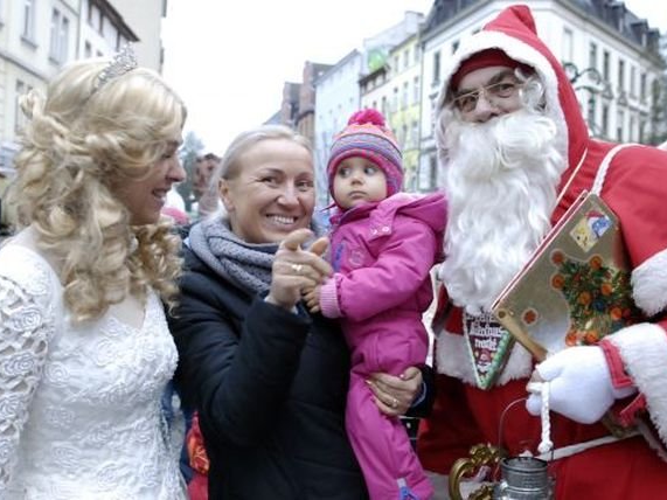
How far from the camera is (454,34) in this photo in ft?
150

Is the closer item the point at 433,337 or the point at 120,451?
the point at 120,451

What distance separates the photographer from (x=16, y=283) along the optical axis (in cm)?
169

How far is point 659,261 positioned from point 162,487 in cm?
146

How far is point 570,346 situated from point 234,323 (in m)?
0.94

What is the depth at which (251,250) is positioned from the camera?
2.16m

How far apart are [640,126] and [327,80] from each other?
120 ft

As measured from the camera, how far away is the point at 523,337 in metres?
2.03

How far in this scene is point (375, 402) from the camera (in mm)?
2249

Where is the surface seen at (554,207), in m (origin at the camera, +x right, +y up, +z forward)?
(0.69, 0.13, 2.38)

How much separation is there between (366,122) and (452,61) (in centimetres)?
41

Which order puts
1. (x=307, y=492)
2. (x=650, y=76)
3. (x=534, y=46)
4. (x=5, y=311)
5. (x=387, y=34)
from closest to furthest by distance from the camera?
(x=5, y=311) → (x=307, y=492) → (x=534, y=46) → (x=650, y=76) → (x=387, y=34)

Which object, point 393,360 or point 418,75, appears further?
point 418,75

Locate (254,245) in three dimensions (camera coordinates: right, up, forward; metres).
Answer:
(-0.23, 0.01, 2.19)

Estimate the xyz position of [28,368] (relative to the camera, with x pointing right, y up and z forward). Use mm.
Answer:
(-675, -262, 1690)

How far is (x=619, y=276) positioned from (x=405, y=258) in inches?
25.4

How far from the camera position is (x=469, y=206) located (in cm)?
250

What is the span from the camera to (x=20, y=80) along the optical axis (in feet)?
72.6

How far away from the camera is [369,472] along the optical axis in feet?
7.07

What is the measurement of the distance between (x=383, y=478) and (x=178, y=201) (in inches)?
216

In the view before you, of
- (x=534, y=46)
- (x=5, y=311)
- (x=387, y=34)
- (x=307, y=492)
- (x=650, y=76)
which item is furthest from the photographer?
(x=387, y=34)

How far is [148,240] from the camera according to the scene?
2140 mm

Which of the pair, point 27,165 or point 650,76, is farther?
point 650,76
